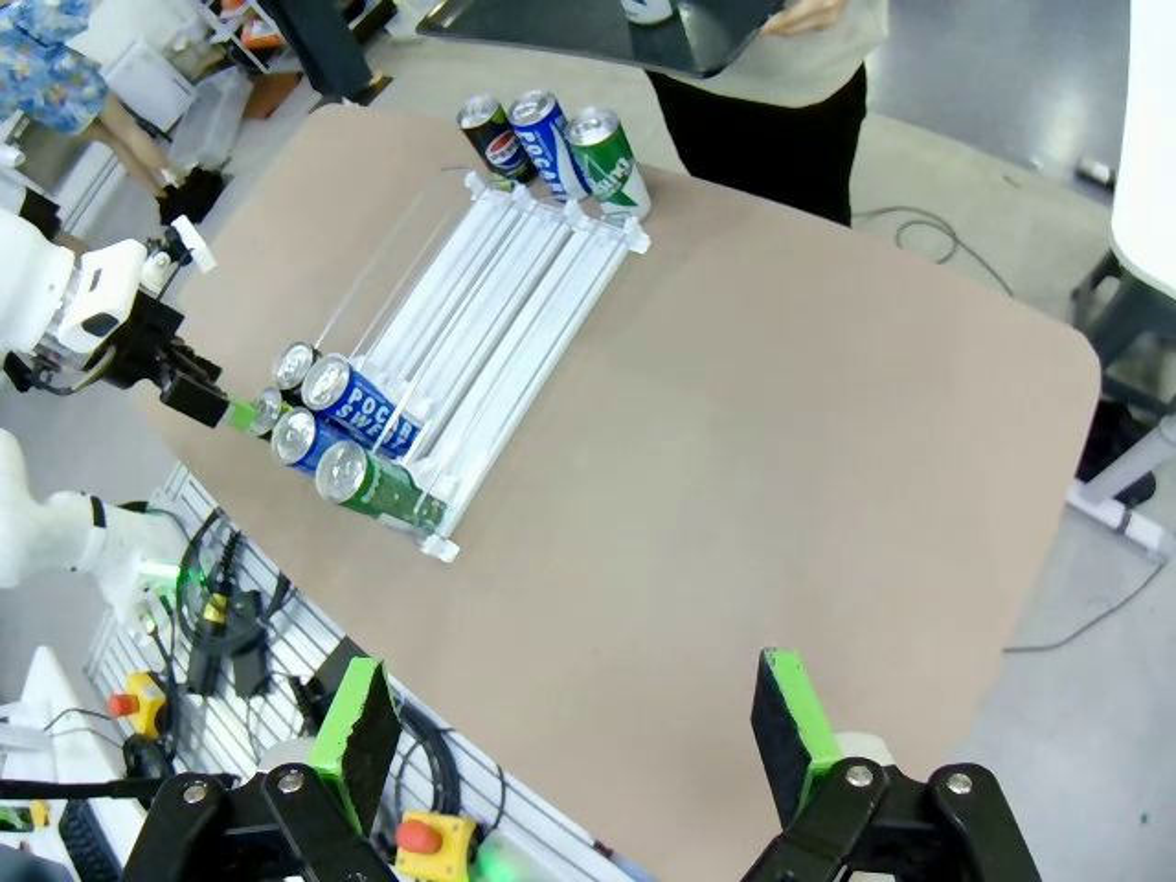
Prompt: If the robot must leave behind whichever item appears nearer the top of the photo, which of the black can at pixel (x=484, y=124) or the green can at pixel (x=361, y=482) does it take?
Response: The green can

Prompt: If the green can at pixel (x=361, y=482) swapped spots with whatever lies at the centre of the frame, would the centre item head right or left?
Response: Left

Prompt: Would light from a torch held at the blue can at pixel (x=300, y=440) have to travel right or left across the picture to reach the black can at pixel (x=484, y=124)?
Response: Right

